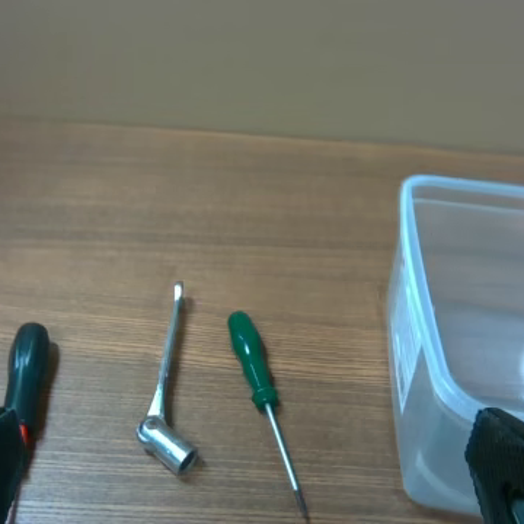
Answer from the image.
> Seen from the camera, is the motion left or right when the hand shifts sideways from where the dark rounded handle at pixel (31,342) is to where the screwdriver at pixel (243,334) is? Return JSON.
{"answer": "right"}
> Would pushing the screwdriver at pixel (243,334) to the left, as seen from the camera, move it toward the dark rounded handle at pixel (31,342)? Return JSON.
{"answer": "yes"}
